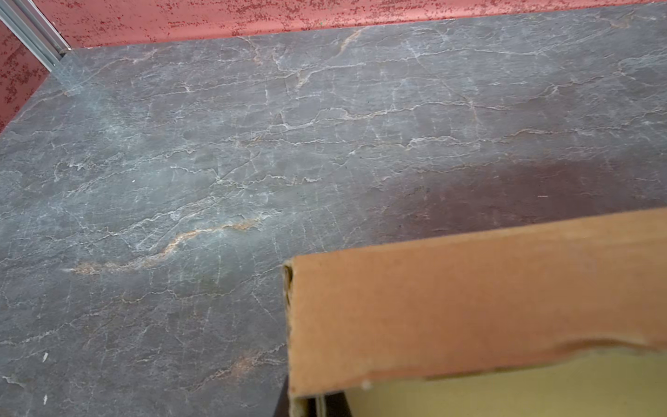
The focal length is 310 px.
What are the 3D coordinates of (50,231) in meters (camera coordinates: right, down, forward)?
(-0.268, 0.020, 0.277)

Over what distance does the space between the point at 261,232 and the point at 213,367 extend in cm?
9.5

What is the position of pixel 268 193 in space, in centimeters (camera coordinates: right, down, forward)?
(-5.7, -1.2, 26.8)

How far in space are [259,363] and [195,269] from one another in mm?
87

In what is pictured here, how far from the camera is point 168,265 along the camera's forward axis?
24.5 centimetres

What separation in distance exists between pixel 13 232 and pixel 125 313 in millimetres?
169

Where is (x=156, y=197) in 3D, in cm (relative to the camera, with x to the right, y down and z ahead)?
(-16.5, -1.0, 28.2)

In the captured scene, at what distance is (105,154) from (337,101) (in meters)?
0.252

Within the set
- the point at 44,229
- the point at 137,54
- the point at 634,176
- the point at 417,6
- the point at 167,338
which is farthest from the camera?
the point at 137,54

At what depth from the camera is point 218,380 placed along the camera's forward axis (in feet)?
0.652

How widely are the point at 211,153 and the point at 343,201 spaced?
0.142m

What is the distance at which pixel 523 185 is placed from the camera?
0.242 metres

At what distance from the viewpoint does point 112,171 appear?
0.306 metres

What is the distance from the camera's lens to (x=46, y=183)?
1.014ft

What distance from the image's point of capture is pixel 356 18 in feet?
1.280

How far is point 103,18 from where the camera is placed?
432 mm

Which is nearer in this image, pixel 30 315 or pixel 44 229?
pixel 30 315

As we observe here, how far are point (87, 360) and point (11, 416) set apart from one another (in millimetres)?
57

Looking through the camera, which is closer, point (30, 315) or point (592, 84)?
point (30, 315)

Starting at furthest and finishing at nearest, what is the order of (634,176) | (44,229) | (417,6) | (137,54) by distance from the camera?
1. (137,54)
2. (417,6)
3. (44,229)
4. (634,176)

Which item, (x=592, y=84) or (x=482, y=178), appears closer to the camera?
(x=482, y=178)

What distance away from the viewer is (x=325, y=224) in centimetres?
24.7

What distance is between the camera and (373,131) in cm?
28.7
